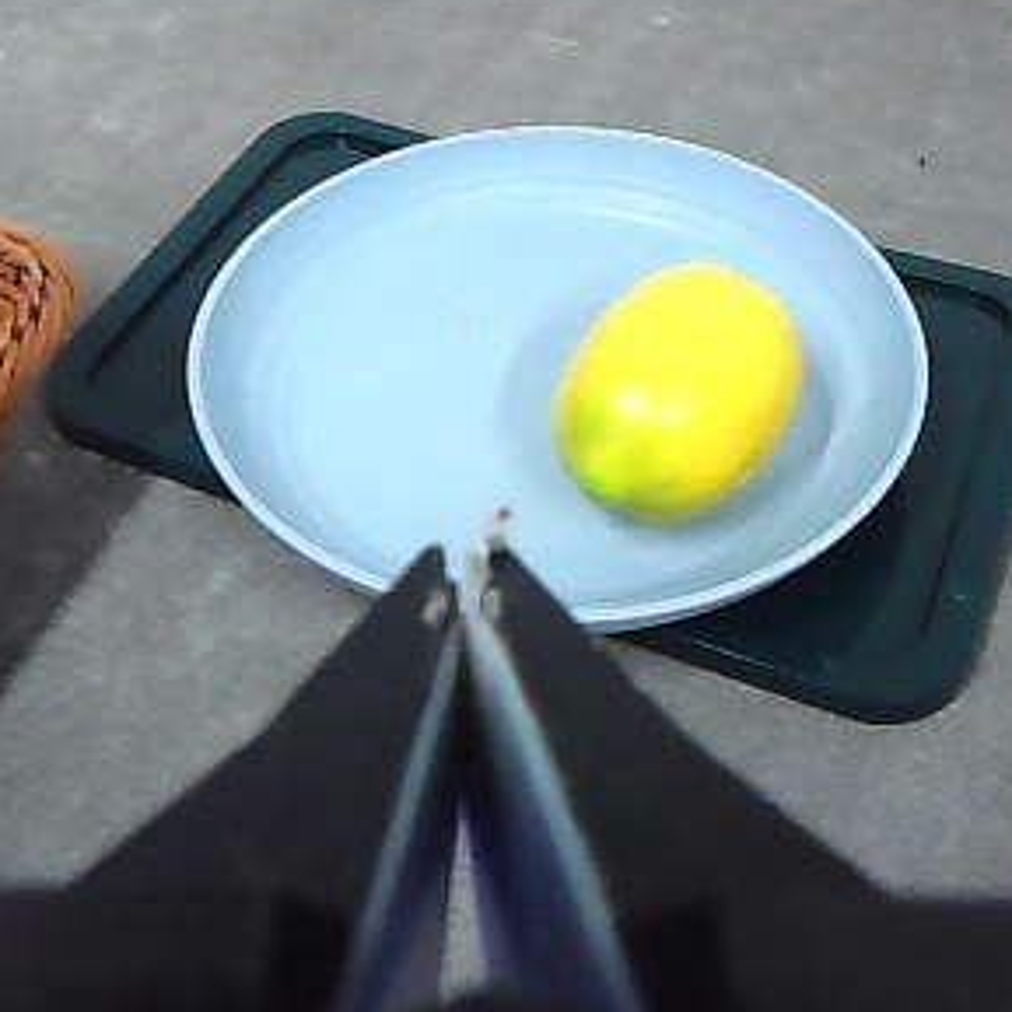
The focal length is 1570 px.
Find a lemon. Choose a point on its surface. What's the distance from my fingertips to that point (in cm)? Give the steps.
Where the fingertips would meet: pixel (463, 587), depth ≈ 13.4 cm
Lemon: pixel (674, 400), depth ≈ 37.9 cm
Forward = object depth − fingertip depth = 37.9 − 13.4 = 24.5 cm
Right of the fingertips ≈ 5.0 cm
Down from the fingertips ≈ 0.3 cm
Total distance = √(forward² + right² + down²) = √(24.5² + 5.0² + 0.3²) = 25.0 cm
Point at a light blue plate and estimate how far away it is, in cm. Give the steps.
Location: (386, 337)
Opposite edges: (200, 308), (914, 433)
Size in the image = √((914 − 200)² + (433 − 308)²) = 725 px
Physical size ≈ 19.5 cm
Distance = focal length × physical size / size in the image = 1570 × 19.5 / 725 = 42.2 cm
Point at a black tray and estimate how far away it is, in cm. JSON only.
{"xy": [870, 635], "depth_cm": 38.4}
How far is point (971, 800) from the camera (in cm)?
35.8
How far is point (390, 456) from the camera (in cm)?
43.2
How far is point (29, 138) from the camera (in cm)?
56.9
